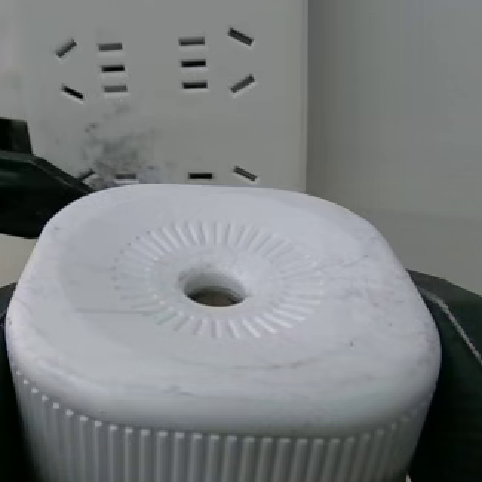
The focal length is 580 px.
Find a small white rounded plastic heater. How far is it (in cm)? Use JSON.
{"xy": [224, 353], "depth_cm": 6.6}
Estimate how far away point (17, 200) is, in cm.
17.9
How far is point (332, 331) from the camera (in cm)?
7.0
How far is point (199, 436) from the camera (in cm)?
6.0
